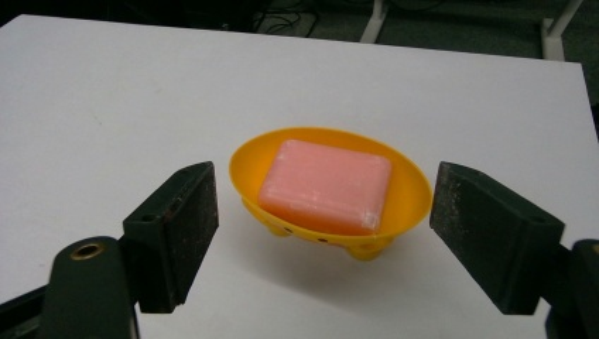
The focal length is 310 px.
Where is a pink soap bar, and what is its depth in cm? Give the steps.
Location: (322, 191)
Edge pixels: (266, 177), (383, 200)
Size in the image = sqrt((383 - 266)^2 + (200 - 177)^2) = 119 px
Real size ≈ 7.3 cm
Depth = focal length * real size / size in the image = 310 * 7.3 / 119 = 19.0 cm
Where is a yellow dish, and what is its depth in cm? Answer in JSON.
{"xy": [408, 201], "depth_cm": 19.0}
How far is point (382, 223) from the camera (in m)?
0.190
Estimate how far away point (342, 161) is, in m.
0.195
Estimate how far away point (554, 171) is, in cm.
23.6
